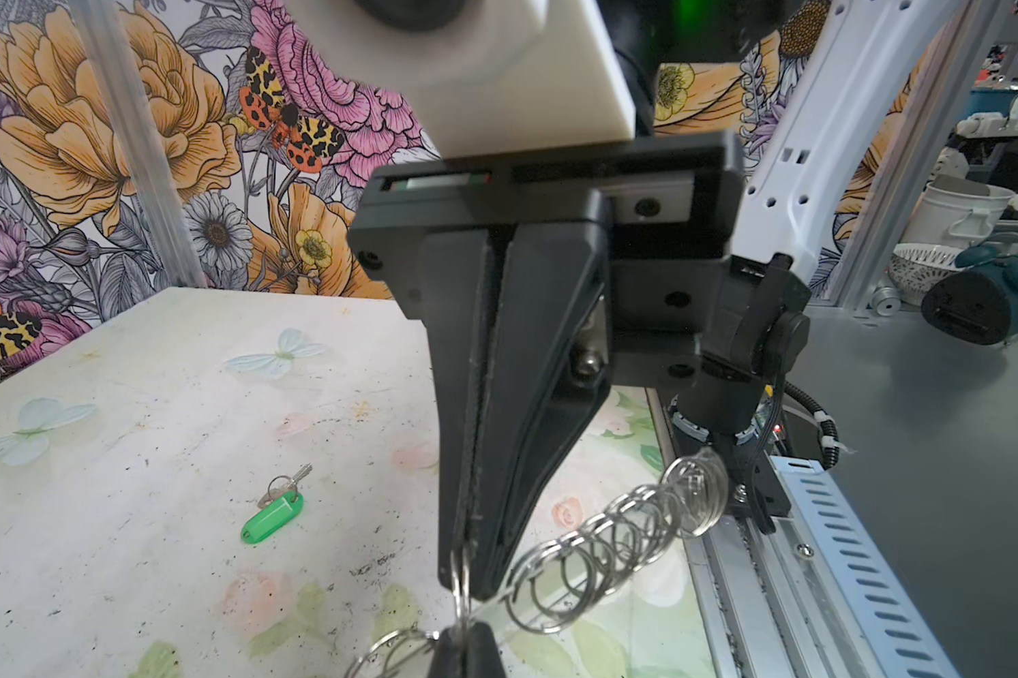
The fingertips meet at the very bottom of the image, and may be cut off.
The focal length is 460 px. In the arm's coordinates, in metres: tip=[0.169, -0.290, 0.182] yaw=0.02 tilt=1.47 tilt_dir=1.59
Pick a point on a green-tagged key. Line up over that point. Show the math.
Green-tagged key: at (281, 503)
Where the gripper would land: below the image
Offset right in the image ≈ -0.147 m
Offset up in the image ≈ 0.208 m
Image right, in the arm's axes = (cos(yaw), sin(yaw)) = (cos(0.02), sin(0.02)) = (1.000, 0.020)
Image up, in the arm's axes = (-sin(yaw), cos(yaw)) = (-0.020, 1.000)
Move = offset right × image right + offset up × image up = -0.147 × (1.000, 0.020) + 0.208 × (-0.020, 1.000) = (-0.151, 0.205) m
Goal = tip + move = (0.169, -0.290) + (-0.151, 0.205) = (0.018, -0.085) m
Distance to move = √((-0.151)² + 0.205²) = 0.255 m
Lined up before the move (within 0.02 m)? 0.255 ≥ 0.02, so no
